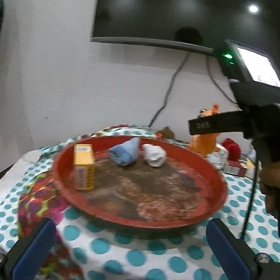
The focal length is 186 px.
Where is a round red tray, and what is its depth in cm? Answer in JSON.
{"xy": [216, 180], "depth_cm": 33.9}
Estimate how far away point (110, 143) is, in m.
0.465
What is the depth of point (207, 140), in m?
0.293
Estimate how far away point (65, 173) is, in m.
0.332
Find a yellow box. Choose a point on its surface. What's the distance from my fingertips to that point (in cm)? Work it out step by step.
Where the fingertips would meet: at (129, 212), depth ≈ 13.1 cm
Yellow box: at (84, 171), depth ≈ 29.0 cm
Forward = object depth - fingertip depth = 29.0 - 13.1 = 15.9 cm
Right of the fingertips ≈ -7.3 cm
Down from the fingertips ≈ -2.2 cm
Straight-line distance = √(forward² + right² + down²) = √(15.9² + (-7.3)² + (-2.2)²) = 17.6 cm
